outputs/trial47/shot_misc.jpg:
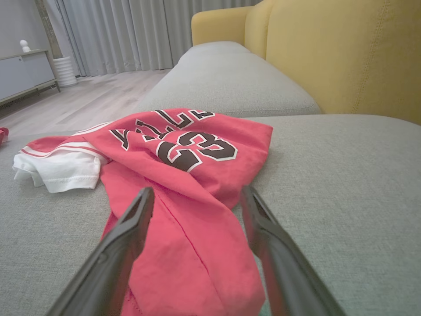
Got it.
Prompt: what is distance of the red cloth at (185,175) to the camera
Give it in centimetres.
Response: Roughly 19 centimeters

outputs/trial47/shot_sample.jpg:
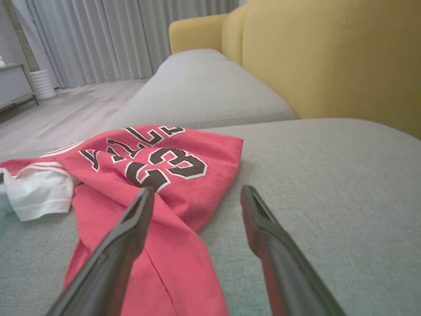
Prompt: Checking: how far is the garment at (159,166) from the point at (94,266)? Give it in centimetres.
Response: Roughly 16 centimeters

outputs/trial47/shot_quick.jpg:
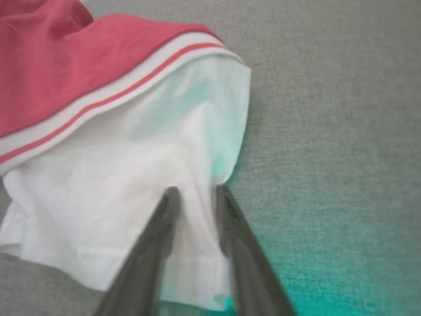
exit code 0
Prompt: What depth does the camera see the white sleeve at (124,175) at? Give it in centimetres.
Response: Roughly 10 centimeters

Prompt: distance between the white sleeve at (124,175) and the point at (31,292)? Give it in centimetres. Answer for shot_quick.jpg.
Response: Roughly 7 centimeters

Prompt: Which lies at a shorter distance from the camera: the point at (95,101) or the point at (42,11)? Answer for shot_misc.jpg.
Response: The point at (95,101)

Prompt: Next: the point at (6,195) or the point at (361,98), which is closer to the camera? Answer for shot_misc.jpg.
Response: The point at (6,195)

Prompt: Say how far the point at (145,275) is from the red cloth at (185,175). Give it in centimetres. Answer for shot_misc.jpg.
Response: Roughly 8 centimeters

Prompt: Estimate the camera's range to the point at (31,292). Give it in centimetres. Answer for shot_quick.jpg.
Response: Roughly 9 centimeters

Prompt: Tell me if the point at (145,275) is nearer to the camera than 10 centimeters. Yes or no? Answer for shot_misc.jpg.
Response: No

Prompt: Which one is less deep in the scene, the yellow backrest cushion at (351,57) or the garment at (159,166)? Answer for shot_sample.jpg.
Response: The garment

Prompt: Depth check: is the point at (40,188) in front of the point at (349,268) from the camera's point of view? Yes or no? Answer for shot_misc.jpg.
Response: No

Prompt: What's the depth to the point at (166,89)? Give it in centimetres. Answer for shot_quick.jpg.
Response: Roughly 10 centimeters

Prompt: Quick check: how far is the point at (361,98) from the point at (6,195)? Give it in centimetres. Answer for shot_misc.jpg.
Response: Roughly 70 centimeters

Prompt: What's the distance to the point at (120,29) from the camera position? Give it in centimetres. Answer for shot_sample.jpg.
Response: Roughly 323 centimeters

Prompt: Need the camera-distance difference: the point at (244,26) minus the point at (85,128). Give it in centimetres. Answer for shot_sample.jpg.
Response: Roughly -28 centimeters

